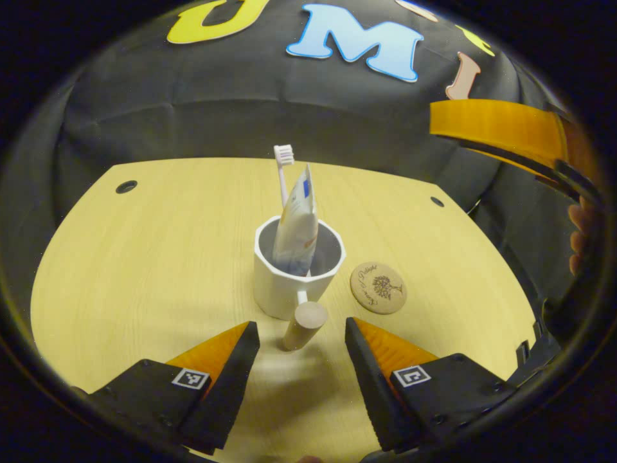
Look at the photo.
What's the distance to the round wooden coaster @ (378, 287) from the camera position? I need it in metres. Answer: 0.290 m
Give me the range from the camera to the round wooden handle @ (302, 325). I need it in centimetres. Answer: 12.8 cm
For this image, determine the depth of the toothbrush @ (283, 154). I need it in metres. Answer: 0.197 m
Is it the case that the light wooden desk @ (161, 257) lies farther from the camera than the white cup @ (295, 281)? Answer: yes
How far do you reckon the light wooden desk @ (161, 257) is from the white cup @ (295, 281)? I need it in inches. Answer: 8.7 in
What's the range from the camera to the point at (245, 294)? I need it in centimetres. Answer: 24.0 cm
